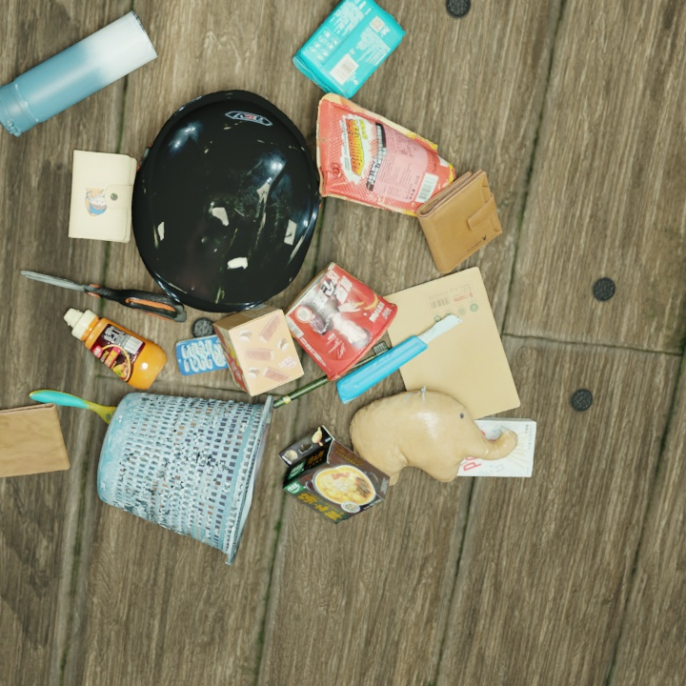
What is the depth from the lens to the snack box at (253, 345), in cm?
116.4
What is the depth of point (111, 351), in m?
1.150
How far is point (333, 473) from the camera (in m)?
1.198
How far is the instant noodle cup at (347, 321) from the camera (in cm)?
117.4
